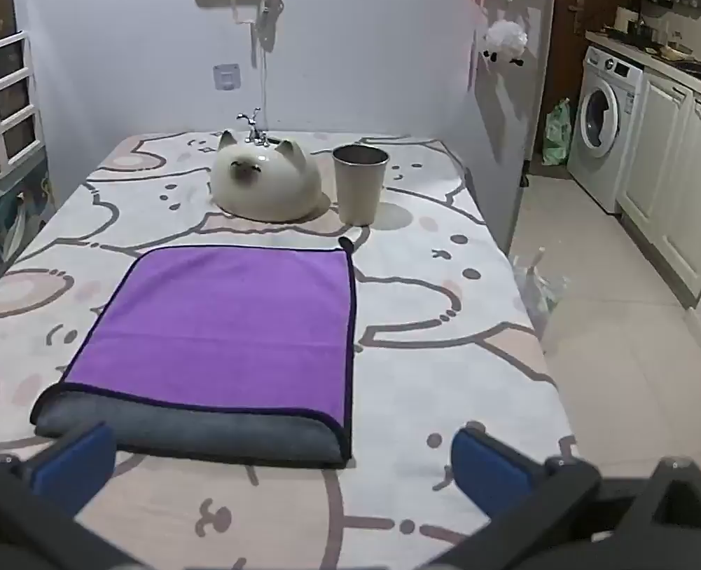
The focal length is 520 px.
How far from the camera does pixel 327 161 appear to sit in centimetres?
95.5

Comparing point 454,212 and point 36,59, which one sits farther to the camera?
point 36,59

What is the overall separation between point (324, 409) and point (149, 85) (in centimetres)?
89.5

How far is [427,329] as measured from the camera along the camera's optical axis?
58.5 cm

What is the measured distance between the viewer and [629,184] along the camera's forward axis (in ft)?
7.93

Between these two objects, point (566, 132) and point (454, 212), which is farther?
point (566, 132)

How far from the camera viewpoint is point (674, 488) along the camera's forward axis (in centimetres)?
7.4

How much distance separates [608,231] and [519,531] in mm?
2744

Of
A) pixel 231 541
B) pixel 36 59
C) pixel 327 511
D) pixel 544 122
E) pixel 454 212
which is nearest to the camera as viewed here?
pixel 231 541

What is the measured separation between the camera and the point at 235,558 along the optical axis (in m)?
0.35

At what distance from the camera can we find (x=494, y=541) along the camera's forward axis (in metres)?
0.06

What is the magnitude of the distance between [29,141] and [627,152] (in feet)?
8.56

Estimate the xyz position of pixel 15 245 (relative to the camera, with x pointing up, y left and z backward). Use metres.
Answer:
(0.097, 0.747, -0.993)

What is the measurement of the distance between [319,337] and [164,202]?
414 millimetres

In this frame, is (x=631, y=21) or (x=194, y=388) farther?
(x=631, y=21)

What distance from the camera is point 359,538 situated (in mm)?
372

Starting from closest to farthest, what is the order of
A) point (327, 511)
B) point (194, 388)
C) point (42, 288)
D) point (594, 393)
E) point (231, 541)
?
point (231, 541) < point (327, 511) < point (194, 388) < point (42, 288) < point (594, 393)

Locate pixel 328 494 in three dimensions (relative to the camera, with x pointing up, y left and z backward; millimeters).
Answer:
(-172, 15, -405)

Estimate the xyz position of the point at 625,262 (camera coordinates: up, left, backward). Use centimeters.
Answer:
(11.7, -130.3, -221.2)

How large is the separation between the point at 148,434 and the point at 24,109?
3.131 feet

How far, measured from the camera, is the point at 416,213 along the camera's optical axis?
0.82 m

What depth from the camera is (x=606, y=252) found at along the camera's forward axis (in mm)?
2274

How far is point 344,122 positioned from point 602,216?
2041mm
